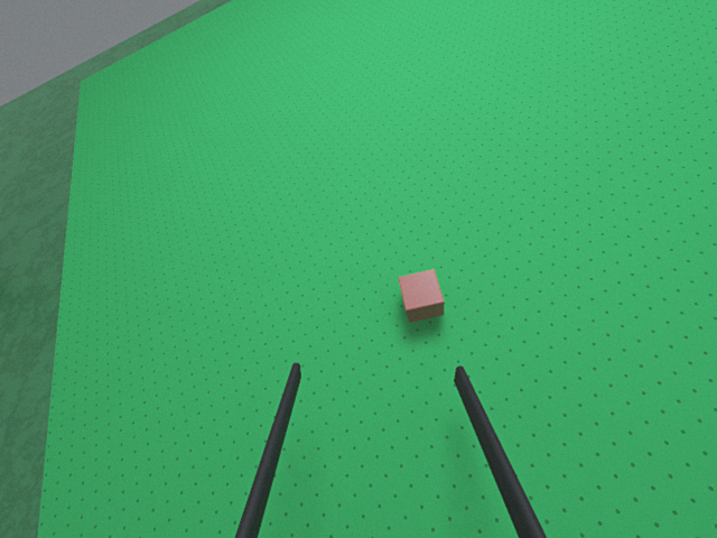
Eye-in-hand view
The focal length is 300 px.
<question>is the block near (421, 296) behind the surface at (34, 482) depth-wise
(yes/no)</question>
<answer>no</answer>
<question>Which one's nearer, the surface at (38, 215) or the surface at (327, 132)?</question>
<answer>the surface at (327, 132)</answer>
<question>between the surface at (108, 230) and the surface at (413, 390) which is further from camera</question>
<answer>the surface at (108, 230)</answer>
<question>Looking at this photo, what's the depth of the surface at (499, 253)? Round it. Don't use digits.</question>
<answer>twenty centimetres</answer>
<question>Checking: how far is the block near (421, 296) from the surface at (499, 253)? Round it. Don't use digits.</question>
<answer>seven centimetres</answer>
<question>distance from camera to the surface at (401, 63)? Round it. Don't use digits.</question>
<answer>thirty-three centimetres</answer>
